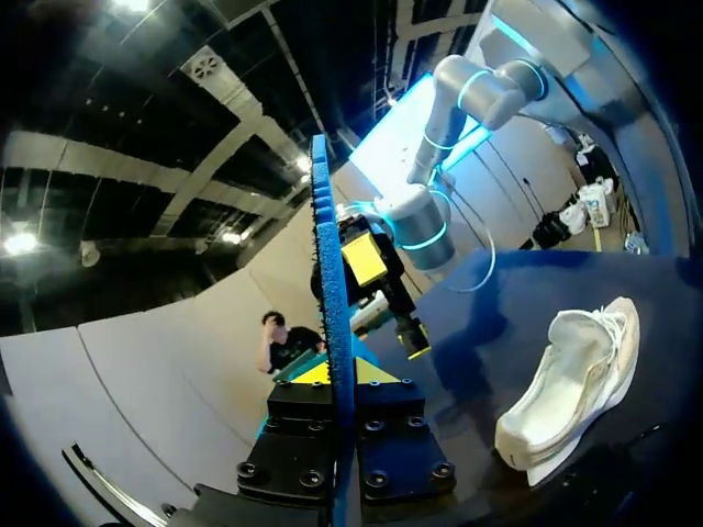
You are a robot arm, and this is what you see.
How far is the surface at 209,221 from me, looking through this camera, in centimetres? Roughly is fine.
480 cm
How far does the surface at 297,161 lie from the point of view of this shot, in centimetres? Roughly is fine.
522 cm
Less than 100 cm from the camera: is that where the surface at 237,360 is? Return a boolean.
False
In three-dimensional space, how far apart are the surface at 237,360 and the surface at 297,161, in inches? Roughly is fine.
187 in
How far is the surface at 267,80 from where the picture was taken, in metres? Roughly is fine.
2.86 m
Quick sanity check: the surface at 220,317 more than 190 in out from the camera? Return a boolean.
False
